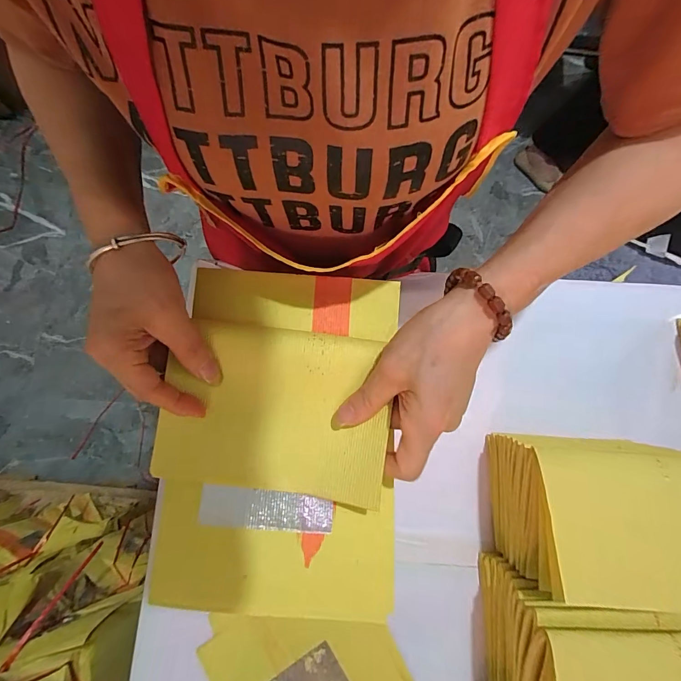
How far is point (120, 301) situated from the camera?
0.206 metres

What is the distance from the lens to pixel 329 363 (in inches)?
9.84

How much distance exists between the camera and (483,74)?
0.153m

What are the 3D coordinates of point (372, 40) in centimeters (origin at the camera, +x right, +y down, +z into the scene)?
(1.2, -11.5, 13.7)

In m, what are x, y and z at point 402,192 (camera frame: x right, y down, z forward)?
(0.031, -0.077, 0.188)

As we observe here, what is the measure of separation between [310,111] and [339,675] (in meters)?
0.469

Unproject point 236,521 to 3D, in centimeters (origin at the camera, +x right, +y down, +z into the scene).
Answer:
(-7.1, 12.2, 24.4)

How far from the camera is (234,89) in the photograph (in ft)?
0.500

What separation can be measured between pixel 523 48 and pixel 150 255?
216mm

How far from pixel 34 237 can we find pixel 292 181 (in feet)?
5.656

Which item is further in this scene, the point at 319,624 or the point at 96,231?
the point at 319,624

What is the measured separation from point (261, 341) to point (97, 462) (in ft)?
4.266

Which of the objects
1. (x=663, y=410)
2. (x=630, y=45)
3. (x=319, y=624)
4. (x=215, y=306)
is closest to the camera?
(x=630, y=45)

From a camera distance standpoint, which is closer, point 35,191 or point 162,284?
point 162,284

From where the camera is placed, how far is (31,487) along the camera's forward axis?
3.678ft

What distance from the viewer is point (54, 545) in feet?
2.476

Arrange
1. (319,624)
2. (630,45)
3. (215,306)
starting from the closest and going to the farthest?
(630,45)
(215,306)
(319,624)

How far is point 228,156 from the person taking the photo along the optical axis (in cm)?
17.2

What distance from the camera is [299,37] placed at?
135 millimetres

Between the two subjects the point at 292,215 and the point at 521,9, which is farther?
the point at 292,215

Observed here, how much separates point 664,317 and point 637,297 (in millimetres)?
50

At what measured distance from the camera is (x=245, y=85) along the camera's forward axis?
0.152 m

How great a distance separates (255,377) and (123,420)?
1.259 m
